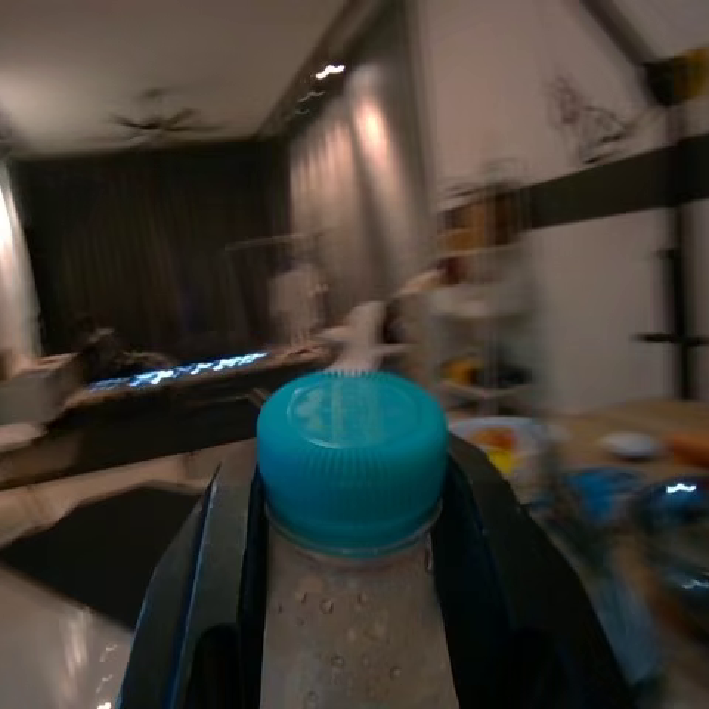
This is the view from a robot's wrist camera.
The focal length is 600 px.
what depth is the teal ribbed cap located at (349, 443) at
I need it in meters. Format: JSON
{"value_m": 0.077}

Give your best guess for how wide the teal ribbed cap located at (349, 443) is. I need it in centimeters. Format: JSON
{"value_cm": 2.5}

